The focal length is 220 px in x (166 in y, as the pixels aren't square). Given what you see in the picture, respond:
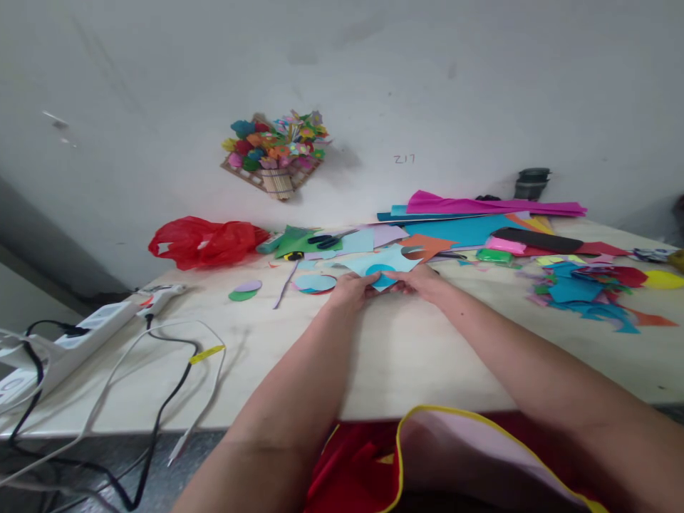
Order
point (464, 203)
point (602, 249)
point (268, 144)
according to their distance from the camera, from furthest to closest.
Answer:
point (464, 203)
point (268, 144)
point (602, 249)

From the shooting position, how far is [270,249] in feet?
2.226

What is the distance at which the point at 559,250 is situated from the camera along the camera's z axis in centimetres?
43.9

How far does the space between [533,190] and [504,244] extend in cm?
39.8

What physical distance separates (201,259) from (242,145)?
1.407ft

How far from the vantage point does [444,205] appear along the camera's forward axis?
71.5cm

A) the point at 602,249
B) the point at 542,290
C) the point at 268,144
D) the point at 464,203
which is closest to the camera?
the point at 542,290

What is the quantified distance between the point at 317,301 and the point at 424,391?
0.253m

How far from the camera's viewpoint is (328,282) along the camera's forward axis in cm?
48.4

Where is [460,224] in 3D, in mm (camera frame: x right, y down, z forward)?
(356, -128, 642)

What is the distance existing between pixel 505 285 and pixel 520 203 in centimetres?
46.7

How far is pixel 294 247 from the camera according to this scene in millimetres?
680

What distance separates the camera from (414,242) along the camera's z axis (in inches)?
23.33

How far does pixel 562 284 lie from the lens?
32.6 cm

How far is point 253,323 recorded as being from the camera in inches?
16.07

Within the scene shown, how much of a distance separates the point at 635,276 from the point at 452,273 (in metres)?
0.253

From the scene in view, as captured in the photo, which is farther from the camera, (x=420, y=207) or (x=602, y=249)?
(x=420, y=207)

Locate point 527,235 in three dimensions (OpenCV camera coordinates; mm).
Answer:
(445, -66, 501)

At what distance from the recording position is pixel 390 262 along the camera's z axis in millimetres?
414

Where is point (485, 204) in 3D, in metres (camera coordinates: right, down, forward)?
(0.461, -0.222, 0.681)

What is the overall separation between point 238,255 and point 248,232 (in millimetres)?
94

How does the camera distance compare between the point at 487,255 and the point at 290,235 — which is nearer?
the point at 487,255

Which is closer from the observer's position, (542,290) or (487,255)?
(542,290)
